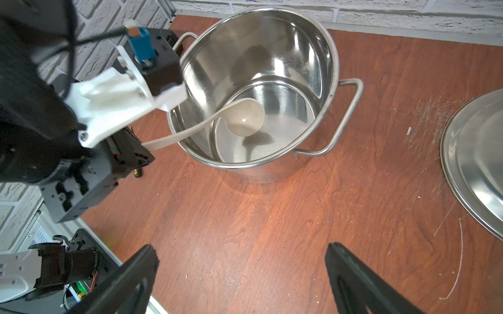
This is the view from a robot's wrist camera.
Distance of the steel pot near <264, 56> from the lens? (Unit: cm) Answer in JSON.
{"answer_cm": 37.1}
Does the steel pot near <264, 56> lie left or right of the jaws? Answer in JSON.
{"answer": "right"}
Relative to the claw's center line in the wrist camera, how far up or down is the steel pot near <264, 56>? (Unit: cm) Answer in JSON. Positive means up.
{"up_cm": 9.5}
